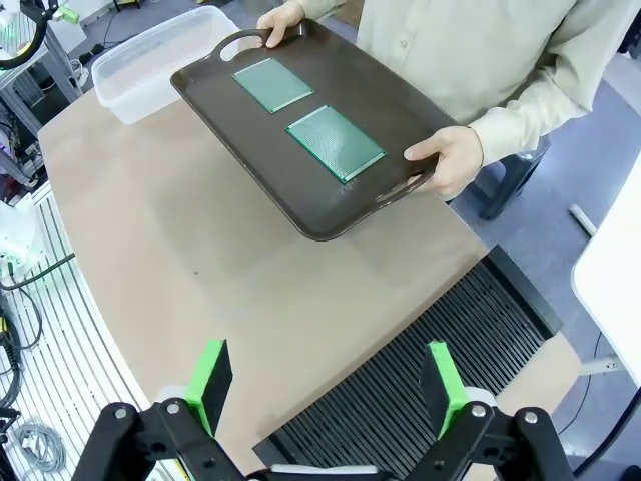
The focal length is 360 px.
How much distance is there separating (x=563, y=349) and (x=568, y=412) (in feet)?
4.008

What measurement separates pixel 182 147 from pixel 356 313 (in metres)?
0.454

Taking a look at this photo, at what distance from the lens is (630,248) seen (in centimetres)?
58.3

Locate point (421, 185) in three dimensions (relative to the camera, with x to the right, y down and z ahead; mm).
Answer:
(128, -81, 437)

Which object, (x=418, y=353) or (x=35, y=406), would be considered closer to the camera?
(x=418, y=353)

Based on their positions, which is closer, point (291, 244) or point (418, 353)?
point (418, 353)

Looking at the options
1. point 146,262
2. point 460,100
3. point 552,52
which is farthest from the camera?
point 146,262

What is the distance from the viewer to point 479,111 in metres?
0.515

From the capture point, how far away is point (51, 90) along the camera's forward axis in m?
1.653

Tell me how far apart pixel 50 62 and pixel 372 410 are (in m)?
1.924

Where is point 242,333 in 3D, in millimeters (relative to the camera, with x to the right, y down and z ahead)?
(-118, 127, 530)

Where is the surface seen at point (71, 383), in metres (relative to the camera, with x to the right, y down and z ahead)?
(-0.543, 0.291, 0.613)

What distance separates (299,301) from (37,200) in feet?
2.647

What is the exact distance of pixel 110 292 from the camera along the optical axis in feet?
1.804

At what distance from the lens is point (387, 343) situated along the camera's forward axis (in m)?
0.507

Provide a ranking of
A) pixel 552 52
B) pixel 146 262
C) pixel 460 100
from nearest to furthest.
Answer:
pixel 552 52 < pixel 460 100 < pixel 146 262

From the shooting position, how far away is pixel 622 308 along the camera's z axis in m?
0.537

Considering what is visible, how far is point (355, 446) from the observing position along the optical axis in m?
0.454

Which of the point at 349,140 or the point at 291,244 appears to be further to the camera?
the point at 291,244

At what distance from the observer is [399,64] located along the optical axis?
52.5 cm

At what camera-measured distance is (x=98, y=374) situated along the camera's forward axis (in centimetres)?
62.2

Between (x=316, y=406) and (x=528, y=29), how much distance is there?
1.999 ft

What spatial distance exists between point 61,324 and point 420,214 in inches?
31.43
